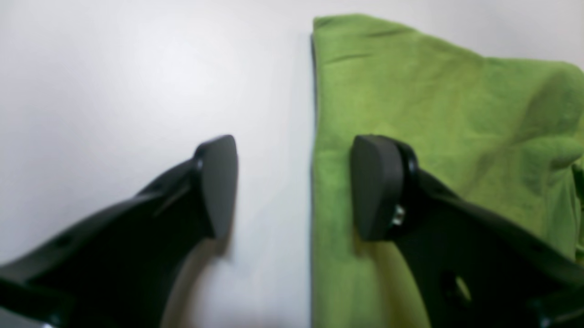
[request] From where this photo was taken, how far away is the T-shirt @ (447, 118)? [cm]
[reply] Approx. 14.6 cm
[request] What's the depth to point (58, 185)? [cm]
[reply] Approx. 11.6 cm
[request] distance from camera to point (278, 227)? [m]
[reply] Approx. 0.134 m
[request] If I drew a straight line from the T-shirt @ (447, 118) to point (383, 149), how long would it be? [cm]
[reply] Approx. 9.1 cm
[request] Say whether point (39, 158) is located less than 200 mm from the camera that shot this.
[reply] Yes
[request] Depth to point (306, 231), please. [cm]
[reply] Approx. 13.7 cm
